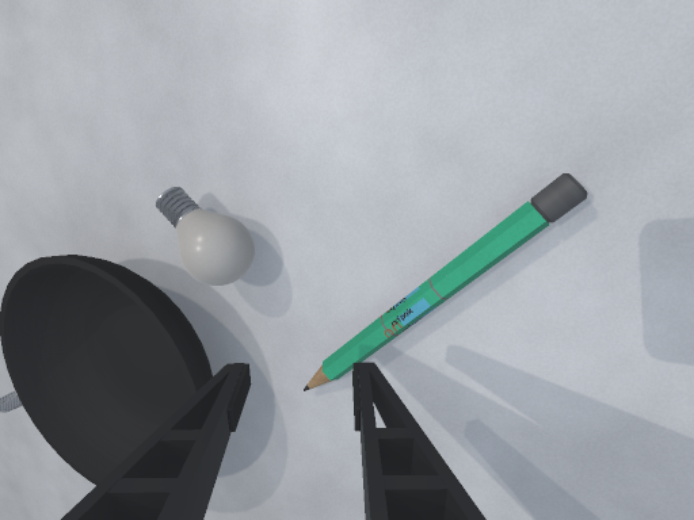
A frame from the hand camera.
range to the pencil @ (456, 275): 4.7in.
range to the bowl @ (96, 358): 7.8in.
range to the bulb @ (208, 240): 5.1in.
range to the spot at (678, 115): 3.8in.
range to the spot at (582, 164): 4.2in.
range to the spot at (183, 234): 5.3in.
